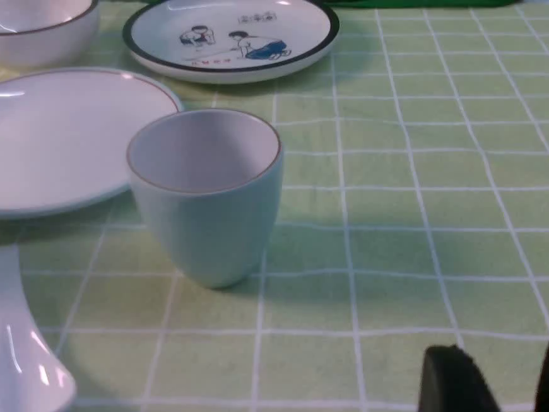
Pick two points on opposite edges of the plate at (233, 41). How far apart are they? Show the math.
Physical size: about 17.8 cm
Opposite edges: (125, 41), (334, 41)
Size in pixels = 334 - 125 = 209 px
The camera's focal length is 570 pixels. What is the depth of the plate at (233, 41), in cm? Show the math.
Depth = focal length * physical size / size in pixels = 570 * 17.8 / 209 = 48.5 cm
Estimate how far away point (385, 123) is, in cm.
43.0
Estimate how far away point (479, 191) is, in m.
0.369
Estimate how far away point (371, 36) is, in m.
0.546
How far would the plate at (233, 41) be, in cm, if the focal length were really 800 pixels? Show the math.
Depth = focal length * physical size / size in pixels = 800 * 17.8 / 209 = 68.1 cm
